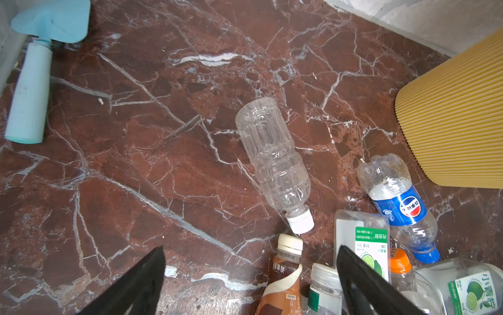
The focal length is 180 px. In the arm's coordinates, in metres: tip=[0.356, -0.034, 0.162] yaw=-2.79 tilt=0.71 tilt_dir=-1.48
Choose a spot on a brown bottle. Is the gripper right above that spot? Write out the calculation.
Brown bottle: pixel (285, 272)
Spot straight below the gripper: (224, 221)
Offset right in the picture ≈ 0.073 m
Offset up in the picture ≈ -0.053 m
Picture right, in the arm's axes = (cos(yaw), sin(yaw)) = (cos(-2.79), sin(-2.79)) = (-0.939, -0.344)
Picture up, in the arm's axes = (-sin(yaw), cos(yaw)) = (0.344, -0.939)
Move = offset right × picture right + offset up × picture up = 0.073 × (-0.939, -0.344) + (-0.053) × (0.344, -0.939) = (-0.087, 0.025) m
Target = tip + move = (0.356, -0.034) + (-0.087, 0.025) = (0.269, -0.009) m
Distance to move = √((-0.087)² + 0.025²) = 0.091 m
Lined up (within 0.02 m)? 0.091 ≥ 0.02, so no
